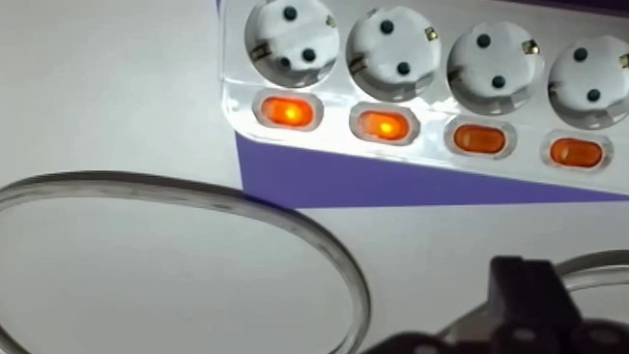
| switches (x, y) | x=576, y=152 |
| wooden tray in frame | 0. |
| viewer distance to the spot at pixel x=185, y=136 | 36.3 cm. |
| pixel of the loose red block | Not in frame. |
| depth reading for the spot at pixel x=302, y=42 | 31.5 cm. |
